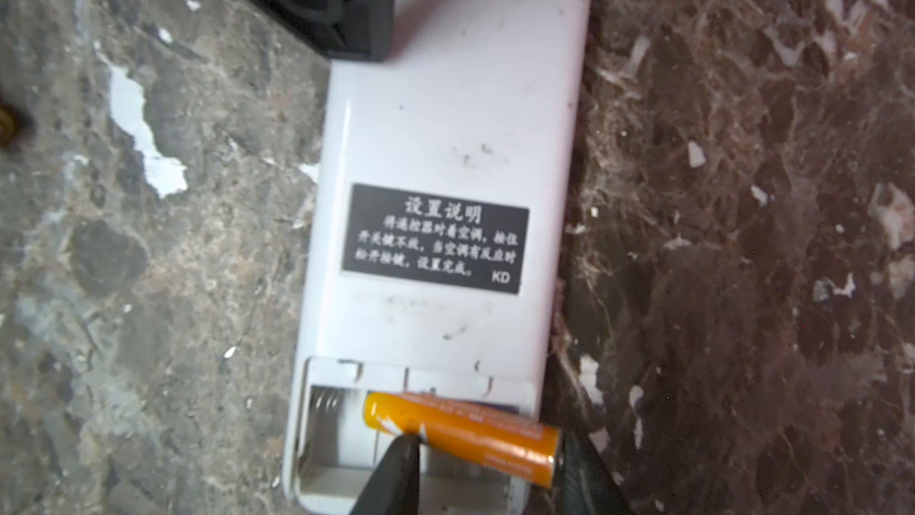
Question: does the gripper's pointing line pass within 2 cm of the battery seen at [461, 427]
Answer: yes

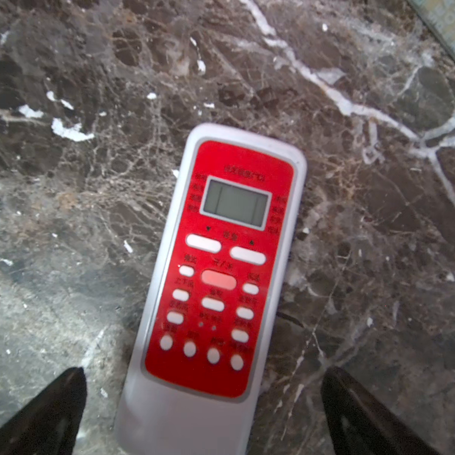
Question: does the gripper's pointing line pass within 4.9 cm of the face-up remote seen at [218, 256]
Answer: yes

